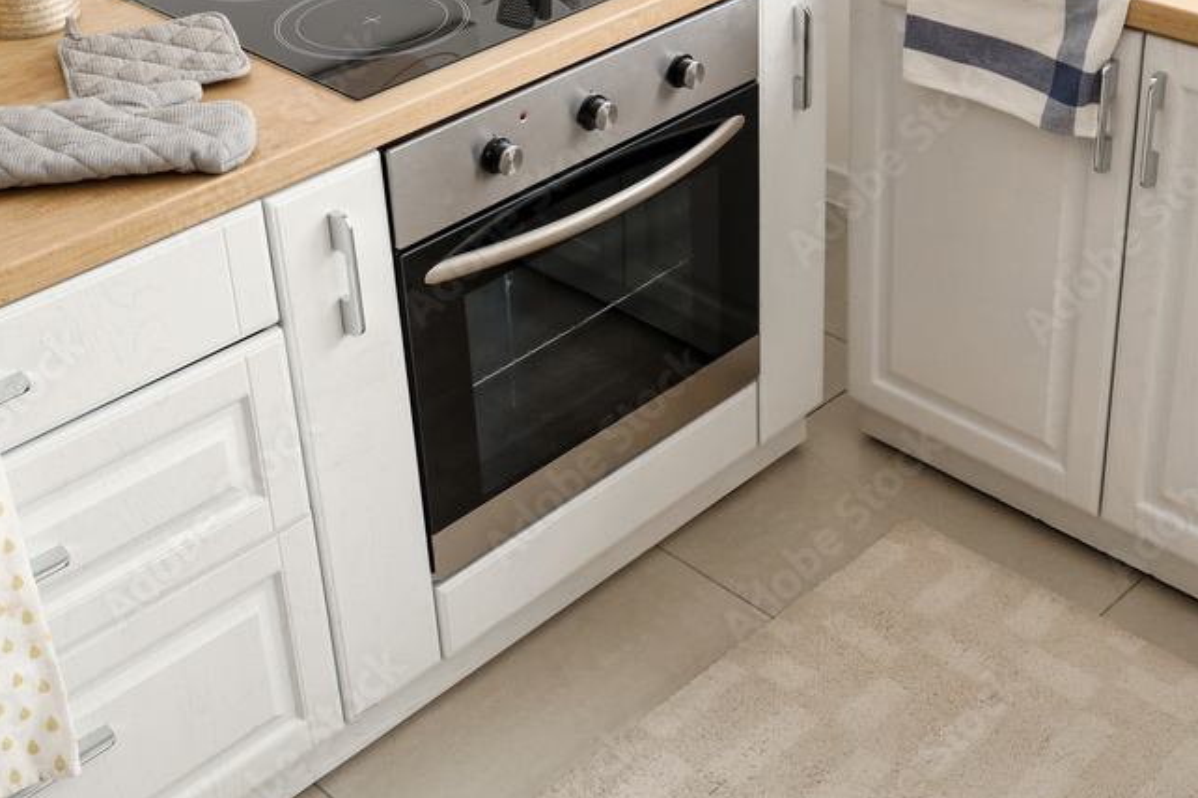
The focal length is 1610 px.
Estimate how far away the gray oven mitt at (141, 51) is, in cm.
173.6
